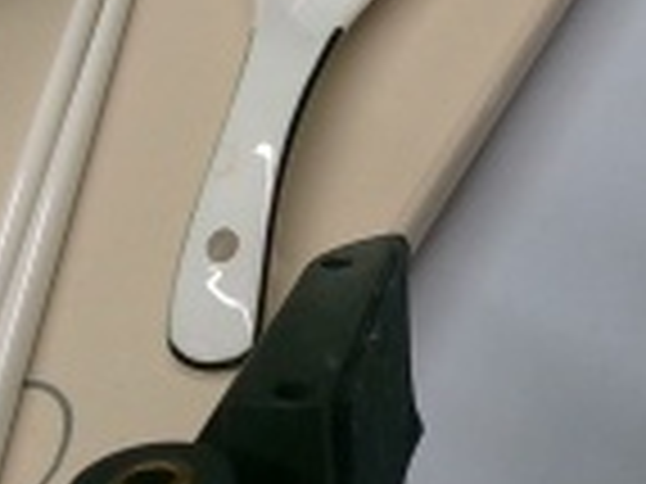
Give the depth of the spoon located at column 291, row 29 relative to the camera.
7.9 inches.

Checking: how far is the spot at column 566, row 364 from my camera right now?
6.2 inches.

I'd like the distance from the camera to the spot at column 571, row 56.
7.5 inches.

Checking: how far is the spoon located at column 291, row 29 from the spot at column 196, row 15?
1.5 inches.

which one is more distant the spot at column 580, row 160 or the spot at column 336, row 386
The spot at column 580, row 160.

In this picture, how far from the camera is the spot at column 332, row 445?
3.0 inches.

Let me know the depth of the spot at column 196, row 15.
9.1 inches.

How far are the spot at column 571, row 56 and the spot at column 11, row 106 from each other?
4.8 inches.

